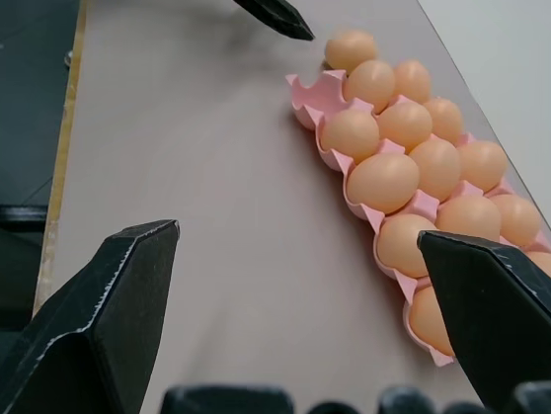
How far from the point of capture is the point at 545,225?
1.089 feet

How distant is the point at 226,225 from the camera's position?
0.810 feet

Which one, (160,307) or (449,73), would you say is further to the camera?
(449,73)

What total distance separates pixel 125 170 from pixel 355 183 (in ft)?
0.49

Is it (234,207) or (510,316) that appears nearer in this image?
(510,316)

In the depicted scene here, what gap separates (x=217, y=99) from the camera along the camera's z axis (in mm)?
309

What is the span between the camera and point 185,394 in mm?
48

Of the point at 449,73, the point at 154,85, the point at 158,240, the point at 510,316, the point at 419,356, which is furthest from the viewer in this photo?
the point at 449,73

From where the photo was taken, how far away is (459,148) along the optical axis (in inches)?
11.67

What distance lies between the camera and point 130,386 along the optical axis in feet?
0.22

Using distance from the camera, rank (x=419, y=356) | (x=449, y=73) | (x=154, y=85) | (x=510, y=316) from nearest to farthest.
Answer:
(x=510, y=316) → (x=419, y=356) → (x=154, y=85) → (x=449, y=73)

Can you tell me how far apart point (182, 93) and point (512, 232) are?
25.8 cm

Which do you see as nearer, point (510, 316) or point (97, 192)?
point (510, 316)

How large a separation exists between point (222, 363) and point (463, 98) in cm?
35.9

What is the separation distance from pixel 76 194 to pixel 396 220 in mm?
193

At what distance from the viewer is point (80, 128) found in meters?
0.26

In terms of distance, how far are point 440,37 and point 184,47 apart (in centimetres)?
31.4

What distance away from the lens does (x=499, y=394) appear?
0.236 feet

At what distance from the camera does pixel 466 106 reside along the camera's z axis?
399 millimetres

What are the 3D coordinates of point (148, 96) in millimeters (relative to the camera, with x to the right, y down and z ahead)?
(-95, -83, 294)

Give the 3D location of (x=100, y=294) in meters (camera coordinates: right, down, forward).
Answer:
(-0.028, 0.014, 0.062)

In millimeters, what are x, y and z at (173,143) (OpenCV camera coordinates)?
(-71, -44, 274)

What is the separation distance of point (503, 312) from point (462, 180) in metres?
0.24
